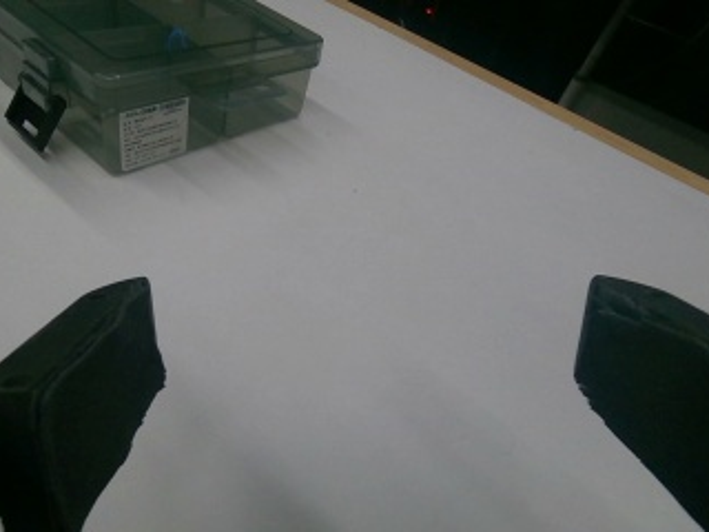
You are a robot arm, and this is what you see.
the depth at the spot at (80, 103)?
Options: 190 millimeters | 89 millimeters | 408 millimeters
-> 190 millimeters
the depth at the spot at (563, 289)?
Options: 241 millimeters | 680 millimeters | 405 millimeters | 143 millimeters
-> 241 millimeters
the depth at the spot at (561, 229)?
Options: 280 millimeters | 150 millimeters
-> 280 millimeters
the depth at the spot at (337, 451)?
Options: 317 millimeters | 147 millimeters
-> 147 millimeters
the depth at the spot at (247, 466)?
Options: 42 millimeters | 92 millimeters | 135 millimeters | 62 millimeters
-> 135 millimeters
